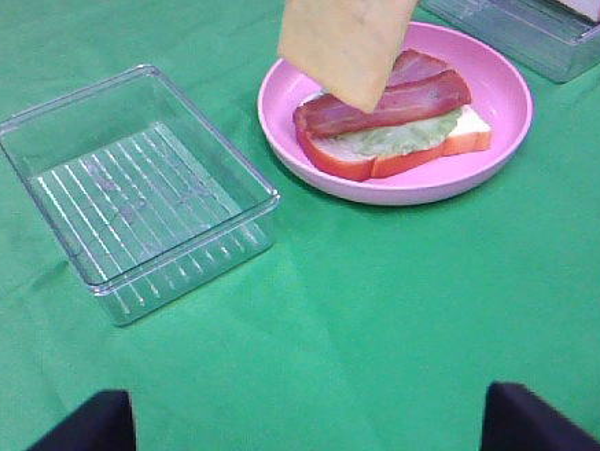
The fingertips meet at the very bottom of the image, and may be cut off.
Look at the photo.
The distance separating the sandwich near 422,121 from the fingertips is 42.2 cm.
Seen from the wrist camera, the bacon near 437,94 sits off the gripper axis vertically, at 0.4 cm up.
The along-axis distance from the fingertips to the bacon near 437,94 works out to 42.9 cm.
